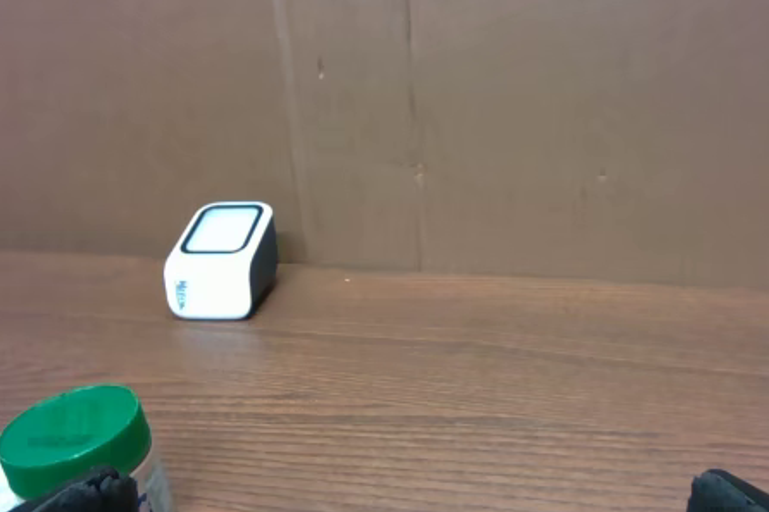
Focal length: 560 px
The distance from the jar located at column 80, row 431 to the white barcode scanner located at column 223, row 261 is 28.9 centimetres.
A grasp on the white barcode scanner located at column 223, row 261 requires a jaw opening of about 10.9 centimetres.
